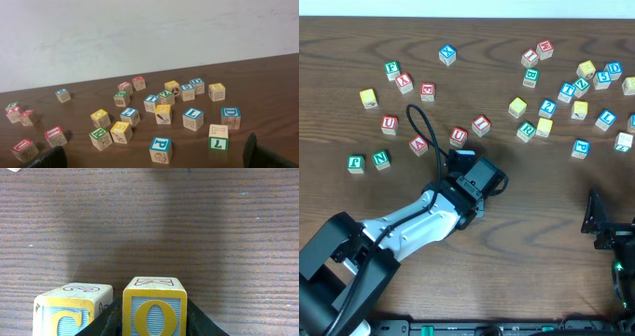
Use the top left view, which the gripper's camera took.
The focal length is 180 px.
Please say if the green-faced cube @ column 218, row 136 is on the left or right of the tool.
right
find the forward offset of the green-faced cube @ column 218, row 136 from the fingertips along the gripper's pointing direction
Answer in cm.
~16.2 cm
